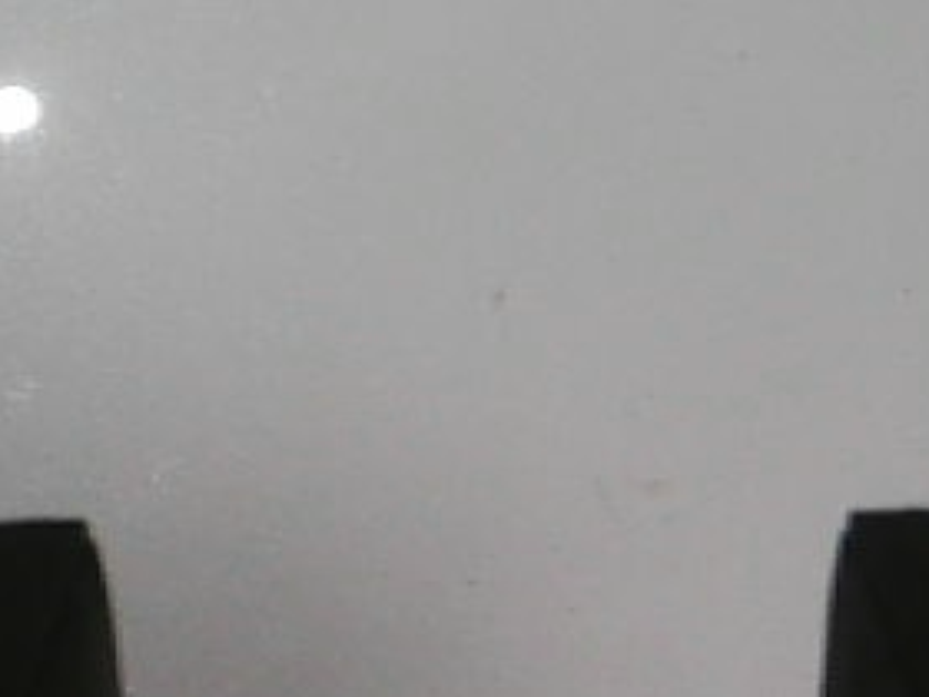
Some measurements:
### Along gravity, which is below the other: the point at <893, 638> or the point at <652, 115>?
point at <652, 115>

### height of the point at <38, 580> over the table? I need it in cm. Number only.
28.1

